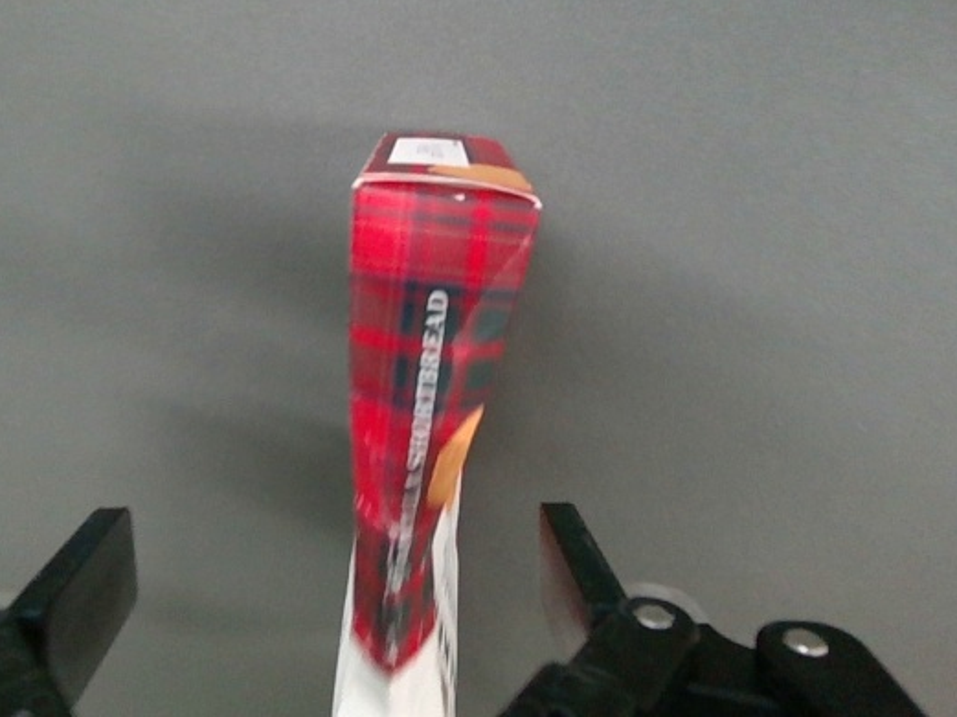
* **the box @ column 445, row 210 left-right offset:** right 1.0 inches
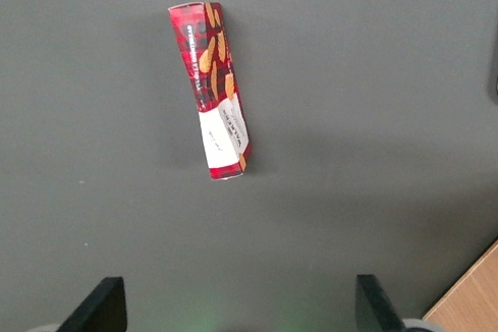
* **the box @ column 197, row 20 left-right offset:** left 2.5 inches
